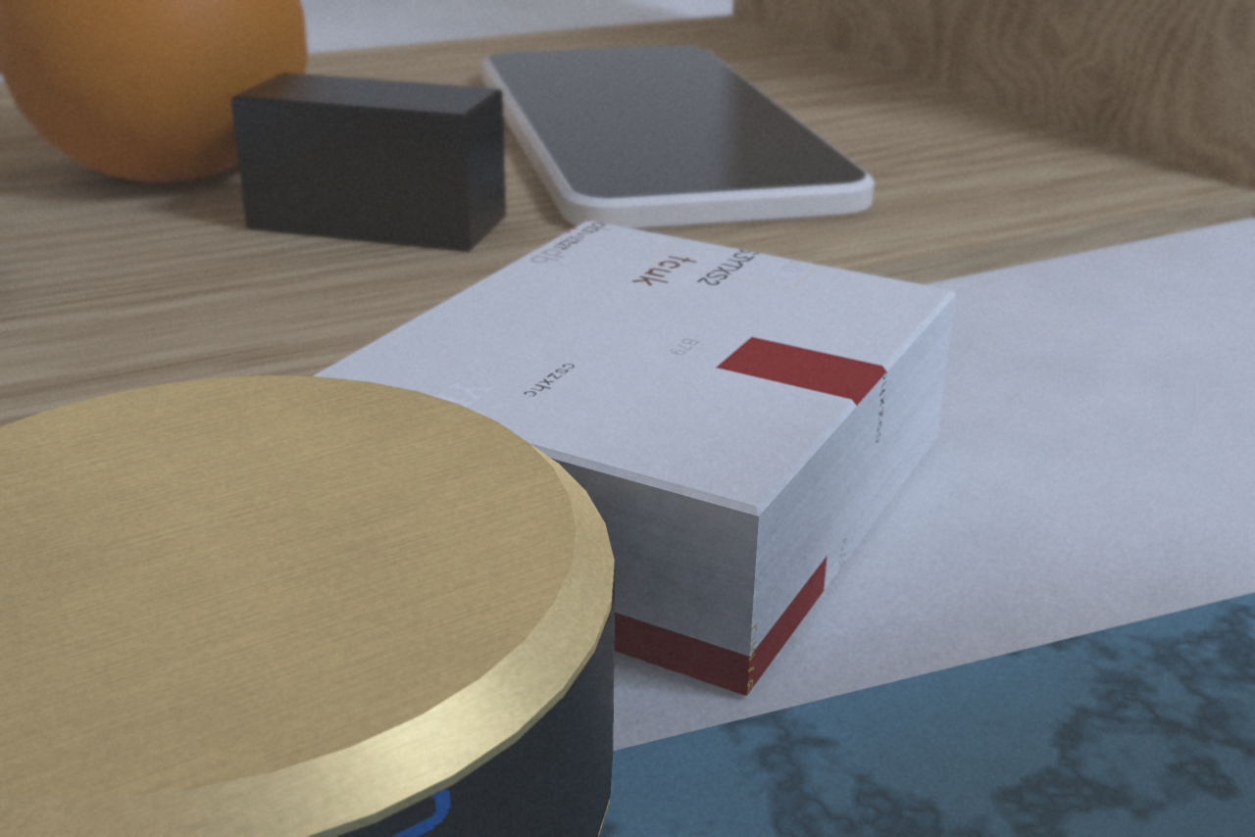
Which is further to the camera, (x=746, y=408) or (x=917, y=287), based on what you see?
(x=917, y=287)

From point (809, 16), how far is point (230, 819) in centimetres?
43.8

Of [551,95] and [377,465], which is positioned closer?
[377,465]

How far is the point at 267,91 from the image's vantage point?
29.8 cm

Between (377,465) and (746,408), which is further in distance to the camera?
(746,408)

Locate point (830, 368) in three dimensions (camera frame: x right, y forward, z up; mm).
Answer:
(29, 197, 7)

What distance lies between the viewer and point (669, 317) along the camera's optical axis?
0.697ft

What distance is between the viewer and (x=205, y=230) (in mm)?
308

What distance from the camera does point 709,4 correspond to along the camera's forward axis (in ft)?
1.952

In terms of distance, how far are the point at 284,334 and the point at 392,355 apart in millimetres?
67

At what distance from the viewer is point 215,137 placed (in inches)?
12.51

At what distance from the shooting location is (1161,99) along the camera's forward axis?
14.34 inches

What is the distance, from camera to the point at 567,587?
0.440 feet

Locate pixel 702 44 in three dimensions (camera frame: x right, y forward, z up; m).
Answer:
(0.027, 0.490, 0.134)

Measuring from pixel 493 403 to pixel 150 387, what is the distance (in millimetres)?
44

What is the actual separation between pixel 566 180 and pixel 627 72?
0.110 m

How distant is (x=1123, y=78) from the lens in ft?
1.228
